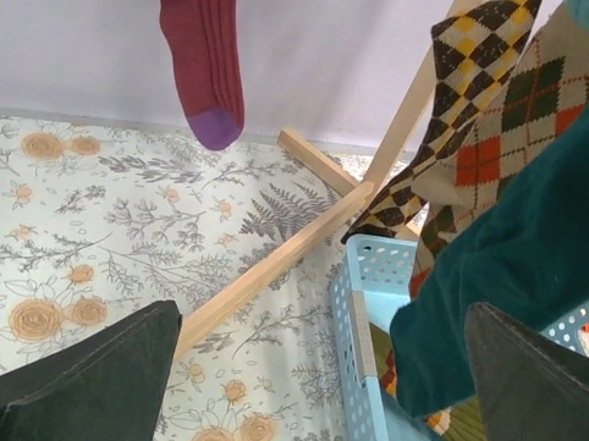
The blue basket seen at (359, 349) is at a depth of 44 centimeters.
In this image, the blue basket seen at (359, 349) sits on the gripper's right.
